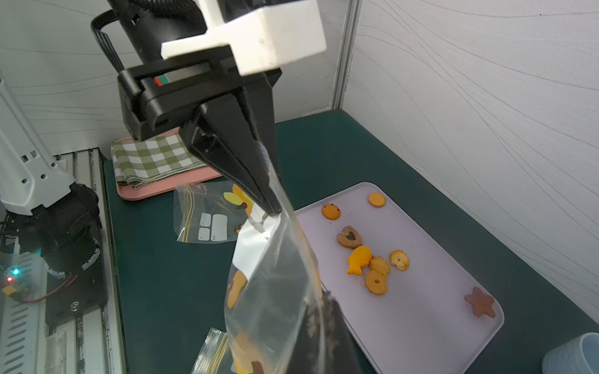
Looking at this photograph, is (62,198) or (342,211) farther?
(342,211)

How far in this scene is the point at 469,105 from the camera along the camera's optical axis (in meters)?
0.63

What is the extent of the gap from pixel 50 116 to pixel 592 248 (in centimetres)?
114.5

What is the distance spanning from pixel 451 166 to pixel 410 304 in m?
0.38

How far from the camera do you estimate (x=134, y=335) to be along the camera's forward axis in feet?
1.49

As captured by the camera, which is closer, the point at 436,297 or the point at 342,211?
the point at 436,297

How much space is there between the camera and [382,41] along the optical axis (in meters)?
0.80

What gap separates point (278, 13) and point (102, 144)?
78.9 cm

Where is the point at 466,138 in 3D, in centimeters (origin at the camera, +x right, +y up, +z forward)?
(41.5, 11.3, 66.7)

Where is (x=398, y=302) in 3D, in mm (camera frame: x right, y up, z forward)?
(184, -192, 527)

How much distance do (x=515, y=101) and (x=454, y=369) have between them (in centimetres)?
48.7

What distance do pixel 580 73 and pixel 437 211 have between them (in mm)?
379

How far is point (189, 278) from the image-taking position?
1.705 ft

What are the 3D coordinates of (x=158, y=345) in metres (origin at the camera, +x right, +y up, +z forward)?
(-0.200, -0.209, 0.449)

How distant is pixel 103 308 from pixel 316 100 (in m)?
0.80

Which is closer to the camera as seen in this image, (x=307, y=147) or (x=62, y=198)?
(x=62, y=198)

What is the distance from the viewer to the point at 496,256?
0.63m

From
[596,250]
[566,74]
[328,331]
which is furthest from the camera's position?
[596,250]

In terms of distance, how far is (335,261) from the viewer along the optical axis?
57.4cm

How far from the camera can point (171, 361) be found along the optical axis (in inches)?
17.20

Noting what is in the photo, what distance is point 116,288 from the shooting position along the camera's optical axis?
0.50m

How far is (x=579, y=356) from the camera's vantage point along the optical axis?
0.41 metres

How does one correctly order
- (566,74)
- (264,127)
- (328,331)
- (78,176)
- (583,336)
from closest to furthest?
(328,331), (264,127), (583,336), (566,74), (78,176)
